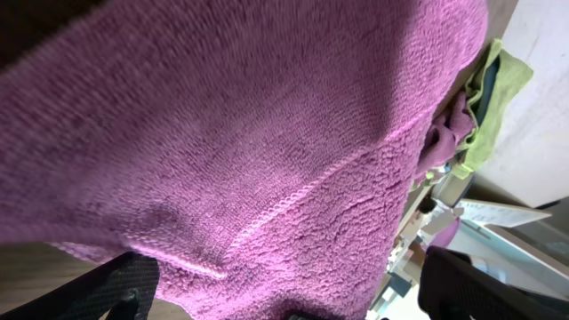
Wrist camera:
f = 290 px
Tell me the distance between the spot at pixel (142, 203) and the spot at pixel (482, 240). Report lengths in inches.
113.2in
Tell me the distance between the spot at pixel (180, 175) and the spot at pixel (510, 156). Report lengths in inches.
44.4in
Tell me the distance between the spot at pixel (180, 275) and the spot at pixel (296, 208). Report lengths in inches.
2.1in
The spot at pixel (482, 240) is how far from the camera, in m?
2.352m
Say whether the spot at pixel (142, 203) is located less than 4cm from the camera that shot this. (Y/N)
N
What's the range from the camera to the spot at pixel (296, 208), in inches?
4.9in
